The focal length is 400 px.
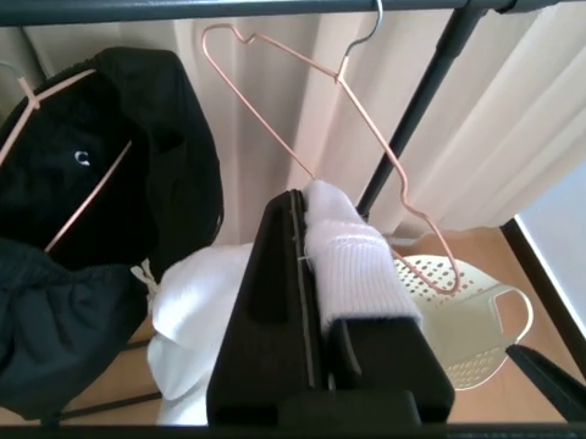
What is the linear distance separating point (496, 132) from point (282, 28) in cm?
67.8

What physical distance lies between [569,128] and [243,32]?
964mm

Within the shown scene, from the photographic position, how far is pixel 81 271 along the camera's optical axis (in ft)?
1.298

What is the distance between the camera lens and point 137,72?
43.7 cm

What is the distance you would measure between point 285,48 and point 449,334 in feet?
3.706

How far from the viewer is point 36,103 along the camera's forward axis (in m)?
0.334

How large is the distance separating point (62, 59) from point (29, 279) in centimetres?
35.1

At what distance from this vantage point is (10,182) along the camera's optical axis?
349 millimetres

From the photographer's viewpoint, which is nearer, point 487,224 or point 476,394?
point 476,394

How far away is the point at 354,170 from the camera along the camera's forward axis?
1.032 metres

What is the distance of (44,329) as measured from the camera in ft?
1.229

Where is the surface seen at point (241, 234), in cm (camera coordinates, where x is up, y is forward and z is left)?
(-4.8, 125.4, 16.6)

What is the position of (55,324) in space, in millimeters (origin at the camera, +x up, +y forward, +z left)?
(-106, 388, 239)

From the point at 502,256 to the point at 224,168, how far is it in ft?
4.289

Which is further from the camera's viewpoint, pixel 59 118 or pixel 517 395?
pixel 517 395

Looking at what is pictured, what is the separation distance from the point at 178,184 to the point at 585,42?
0.833 meters

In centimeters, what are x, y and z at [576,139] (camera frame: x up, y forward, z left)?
(23.1, 118.1, -81.7)

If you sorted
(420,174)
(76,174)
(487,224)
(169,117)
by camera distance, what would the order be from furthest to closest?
(487,224) → (420,174) → (169,117) → (76,174)

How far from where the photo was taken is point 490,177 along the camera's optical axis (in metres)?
1.271

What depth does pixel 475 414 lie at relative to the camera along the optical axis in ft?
4.277

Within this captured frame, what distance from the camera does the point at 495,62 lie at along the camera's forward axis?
0.785 meters

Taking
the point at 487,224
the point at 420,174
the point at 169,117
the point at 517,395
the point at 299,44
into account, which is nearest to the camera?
the point at 169,117

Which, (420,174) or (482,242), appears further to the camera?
(482,242)
